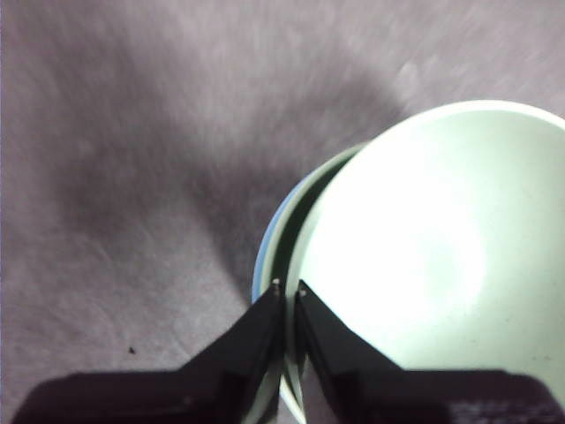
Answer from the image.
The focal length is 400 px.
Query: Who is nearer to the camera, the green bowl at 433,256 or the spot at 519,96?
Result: the green bowl at 433,256
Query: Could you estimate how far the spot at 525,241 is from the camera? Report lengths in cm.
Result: around 16.4 centimeters
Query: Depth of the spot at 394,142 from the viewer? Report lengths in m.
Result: around 0.137 meters
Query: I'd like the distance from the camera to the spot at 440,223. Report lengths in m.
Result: around 0.169 meters
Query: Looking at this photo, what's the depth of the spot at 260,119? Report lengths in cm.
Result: around 23.4 centimeters
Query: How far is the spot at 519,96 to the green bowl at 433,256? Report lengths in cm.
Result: around 17.4 centimeters
